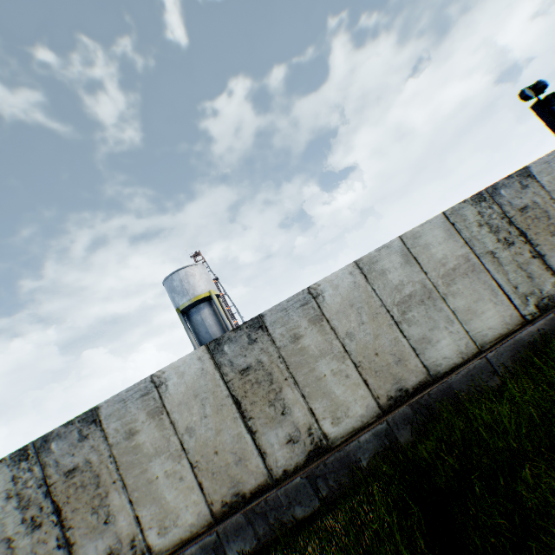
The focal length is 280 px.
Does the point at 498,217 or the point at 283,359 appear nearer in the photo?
the point at 283,359

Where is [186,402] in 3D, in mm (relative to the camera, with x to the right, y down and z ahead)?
(-1813, 2484, 5500)

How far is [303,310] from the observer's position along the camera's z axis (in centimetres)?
592

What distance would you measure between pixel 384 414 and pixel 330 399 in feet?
3.56

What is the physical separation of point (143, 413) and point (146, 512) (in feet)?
5.57

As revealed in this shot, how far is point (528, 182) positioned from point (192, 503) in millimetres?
10050

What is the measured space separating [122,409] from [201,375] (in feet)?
5.40

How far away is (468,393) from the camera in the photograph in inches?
217

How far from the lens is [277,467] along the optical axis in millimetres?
5246

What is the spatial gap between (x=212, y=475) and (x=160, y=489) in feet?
3.22

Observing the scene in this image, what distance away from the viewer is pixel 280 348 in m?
5.74

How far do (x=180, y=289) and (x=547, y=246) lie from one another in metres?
22.7

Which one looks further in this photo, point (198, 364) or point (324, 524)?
point (198, 364)

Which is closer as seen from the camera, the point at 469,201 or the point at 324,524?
the point at 324,524

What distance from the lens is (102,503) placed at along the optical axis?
5105 mm

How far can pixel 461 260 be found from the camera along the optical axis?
6188mm

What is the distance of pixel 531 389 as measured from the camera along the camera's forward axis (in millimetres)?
4355

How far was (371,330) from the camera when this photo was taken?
5.83 m

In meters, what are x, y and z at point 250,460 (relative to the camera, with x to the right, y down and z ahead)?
(-0.52, 3.47, 5.27)

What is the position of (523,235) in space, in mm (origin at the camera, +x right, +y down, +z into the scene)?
(5606, -959, 6328)

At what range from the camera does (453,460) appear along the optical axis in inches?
158

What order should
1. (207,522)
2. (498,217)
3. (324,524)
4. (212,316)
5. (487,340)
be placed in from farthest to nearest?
(212,316), (498,217), (487,340), (207,522), (324,524)

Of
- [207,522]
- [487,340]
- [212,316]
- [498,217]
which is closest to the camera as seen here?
[207,522]
